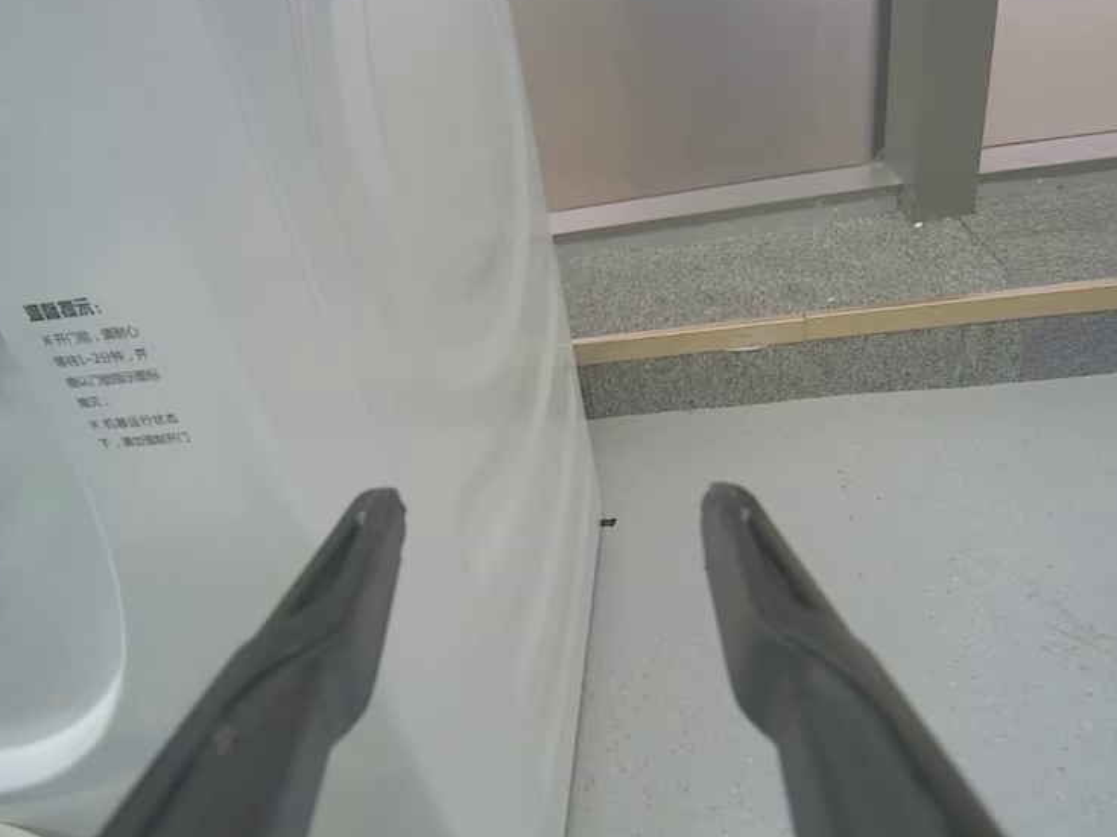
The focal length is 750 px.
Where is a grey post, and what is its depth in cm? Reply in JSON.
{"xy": [939, 28], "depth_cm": 89.3}
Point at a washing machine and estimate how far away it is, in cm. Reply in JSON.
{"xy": [75, 271], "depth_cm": 18.8}
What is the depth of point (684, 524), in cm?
77.9
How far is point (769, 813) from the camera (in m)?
0.519
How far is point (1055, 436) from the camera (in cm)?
78.4
